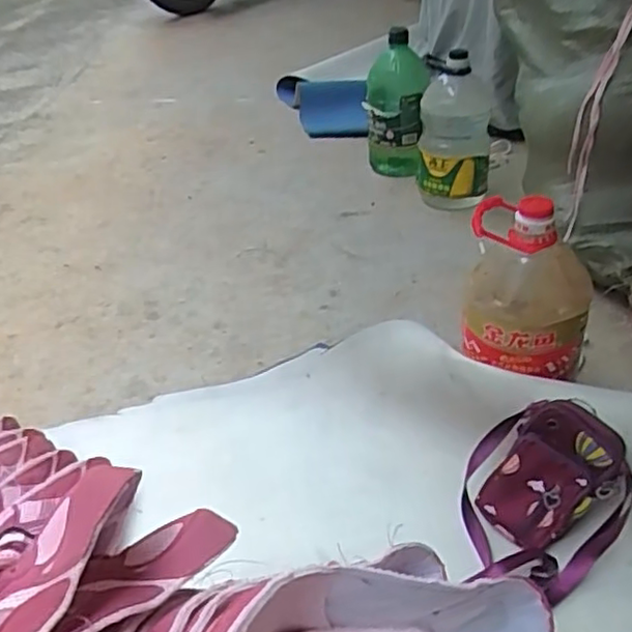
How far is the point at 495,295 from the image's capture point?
0.867 metres

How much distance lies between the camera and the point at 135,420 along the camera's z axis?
107.0 centimetres

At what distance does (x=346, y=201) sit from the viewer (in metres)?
1.631

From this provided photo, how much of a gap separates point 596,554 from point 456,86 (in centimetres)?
107.3

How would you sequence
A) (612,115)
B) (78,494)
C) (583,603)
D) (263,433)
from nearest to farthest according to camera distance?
(78,494)
(583,603)
(263,433)
(612,115)

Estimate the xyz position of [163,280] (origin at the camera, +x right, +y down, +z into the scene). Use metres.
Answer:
(-0.327, -0.077, 1.446)

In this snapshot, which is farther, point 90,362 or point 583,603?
point 90,362

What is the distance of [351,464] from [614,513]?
0.339 meters

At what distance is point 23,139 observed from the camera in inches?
89.69

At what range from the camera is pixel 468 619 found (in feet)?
1.628

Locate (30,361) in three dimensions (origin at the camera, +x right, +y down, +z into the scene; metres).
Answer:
(-0.516, 0.081, 1.221)

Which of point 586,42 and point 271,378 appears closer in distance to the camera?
point 271,378

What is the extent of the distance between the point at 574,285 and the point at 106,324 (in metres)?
0.873

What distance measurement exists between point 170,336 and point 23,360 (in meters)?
0.263

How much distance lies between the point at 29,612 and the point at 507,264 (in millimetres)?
658

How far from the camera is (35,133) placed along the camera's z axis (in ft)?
7.526

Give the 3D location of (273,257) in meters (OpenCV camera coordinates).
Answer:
(-0.092, -0.125, 1.441)

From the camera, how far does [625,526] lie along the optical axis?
31.49 inches

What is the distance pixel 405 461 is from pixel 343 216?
31.75 inches

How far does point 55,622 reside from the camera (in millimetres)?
417

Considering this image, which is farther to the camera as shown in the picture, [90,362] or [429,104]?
[429,104]

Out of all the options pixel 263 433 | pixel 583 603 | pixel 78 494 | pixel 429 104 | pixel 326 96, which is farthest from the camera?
pixel 326 96

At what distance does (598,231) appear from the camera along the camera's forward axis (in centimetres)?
120.3
